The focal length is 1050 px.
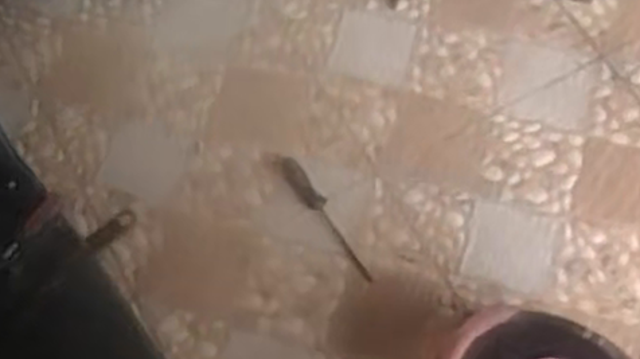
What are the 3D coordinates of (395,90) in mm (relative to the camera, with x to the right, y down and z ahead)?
(122, -143, 1694)

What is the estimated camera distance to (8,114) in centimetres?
171.8

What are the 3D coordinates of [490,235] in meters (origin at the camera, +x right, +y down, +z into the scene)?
(0.251, 0.083, 1.551)

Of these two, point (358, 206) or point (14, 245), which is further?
point (358, 206)

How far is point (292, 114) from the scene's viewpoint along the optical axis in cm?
168.1

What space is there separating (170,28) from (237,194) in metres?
0.338

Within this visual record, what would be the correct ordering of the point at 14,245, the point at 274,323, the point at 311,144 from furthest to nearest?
1. the point at 311,144
2. the point at 274,323
3. the point at 14,245

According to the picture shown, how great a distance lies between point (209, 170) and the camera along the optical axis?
1.675 m

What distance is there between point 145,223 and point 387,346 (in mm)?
400

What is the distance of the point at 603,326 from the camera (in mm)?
1460

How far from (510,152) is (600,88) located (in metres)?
0.191

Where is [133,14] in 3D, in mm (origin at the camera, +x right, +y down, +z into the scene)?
(-313, -278, 1777)

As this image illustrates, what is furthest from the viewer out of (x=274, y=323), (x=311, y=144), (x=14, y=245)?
(x=311, y=144)

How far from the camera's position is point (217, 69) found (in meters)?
1.780

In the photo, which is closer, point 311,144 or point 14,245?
point 14,245

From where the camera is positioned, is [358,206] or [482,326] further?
[358,206]

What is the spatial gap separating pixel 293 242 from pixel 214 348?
19.9cm

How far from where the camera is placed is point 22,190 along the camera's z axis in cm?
130.3

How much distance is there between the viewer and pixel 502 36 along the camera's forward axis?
1.722m

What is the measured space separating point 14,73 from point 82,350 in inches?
25.81

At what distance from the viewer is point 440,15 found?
1744 mm

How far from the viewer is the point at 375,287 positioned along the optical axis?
1.522 metres

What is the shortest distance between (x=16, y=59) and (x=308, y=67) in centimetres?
48.4
